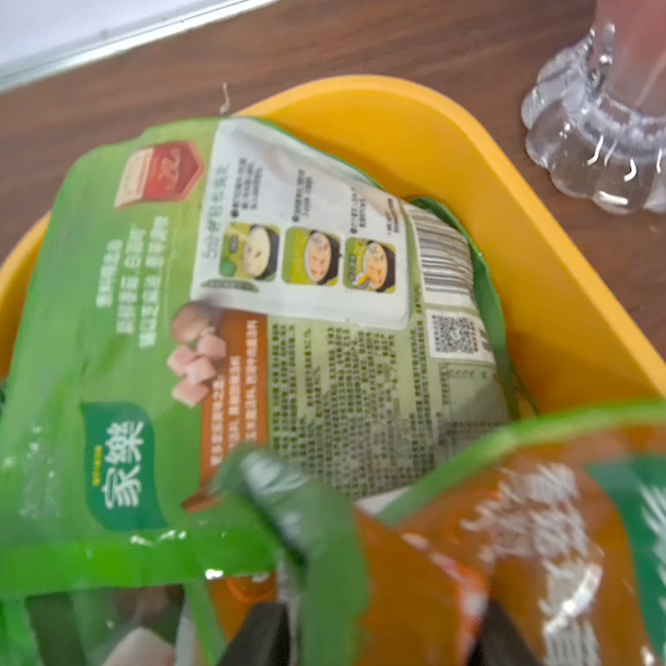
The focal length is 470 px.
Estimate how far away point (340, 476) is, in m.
0.119
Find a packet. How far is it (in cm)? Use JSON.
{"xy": [254, 302], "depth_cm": 13.1}
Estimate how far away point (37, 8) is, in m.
0.277
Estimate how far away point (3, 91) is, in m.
0.278
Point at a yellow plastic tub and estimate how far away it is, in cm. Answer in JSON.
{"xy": [585, 357], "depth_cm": 13.4}
